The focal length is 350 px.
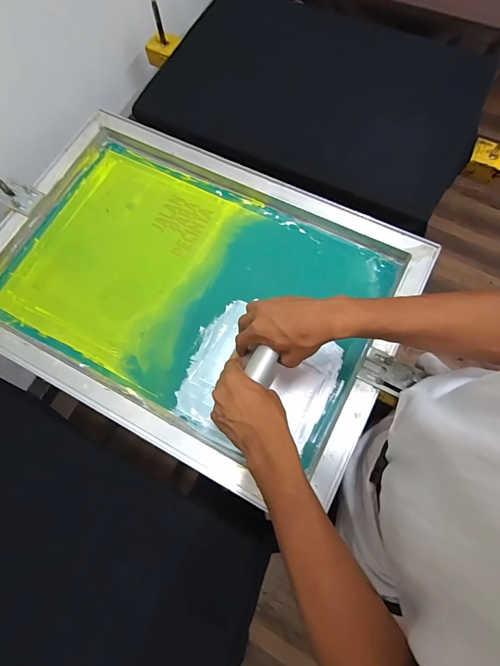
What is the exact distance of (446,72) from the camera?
75.4 cm

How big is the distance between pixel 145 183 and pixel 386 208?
43.2 cm

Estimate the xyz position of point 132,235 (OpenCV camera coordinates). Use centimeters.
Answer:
(-20.4, -17.0, 61.2)

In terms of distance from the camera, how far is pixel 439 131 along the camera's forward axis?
0.83 m

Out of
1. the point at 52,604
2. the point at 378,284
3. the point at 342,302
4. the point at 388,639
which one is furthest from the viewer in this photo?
the point at 378,284

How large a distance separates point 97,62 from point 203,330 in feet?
2.94

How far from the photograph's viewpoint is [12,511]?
524mm

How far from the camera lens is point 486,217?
1.59 m

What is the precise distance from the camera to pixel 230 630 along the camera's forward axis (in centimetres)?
47.4

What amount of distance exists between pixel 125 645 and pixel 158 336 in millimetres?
389

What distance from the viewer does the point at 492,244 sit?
1549 mm

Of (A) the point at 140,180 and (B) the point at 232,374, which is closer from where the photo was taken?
(B) the point at 232,374

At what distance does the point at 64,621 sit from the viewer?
41.3 centimetres

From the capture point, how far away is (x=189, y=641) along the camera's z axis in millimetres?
443

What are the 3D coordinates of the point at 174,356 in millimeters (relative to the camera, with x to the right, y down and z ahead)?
(-117, 35, 546)

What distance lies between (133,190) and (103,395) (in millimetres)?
371

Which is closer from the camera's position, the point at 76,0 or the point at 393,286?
the point at 393,286

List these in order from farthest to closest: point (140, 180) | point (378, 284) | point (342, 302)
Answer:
point (140, 180) > point (378, 284) > point (342, 302)

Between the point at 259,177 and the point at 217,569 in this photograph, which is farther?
the point at 259,177

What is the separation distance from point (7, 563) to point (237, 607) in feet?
1.05

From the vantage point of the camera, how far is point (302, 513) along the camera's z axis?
31.2 centimetres

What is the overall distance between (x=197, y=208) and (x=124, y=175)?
0.514ft

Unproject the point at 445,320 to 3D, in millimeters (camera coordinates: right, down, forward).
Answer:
(196, -12, 359)
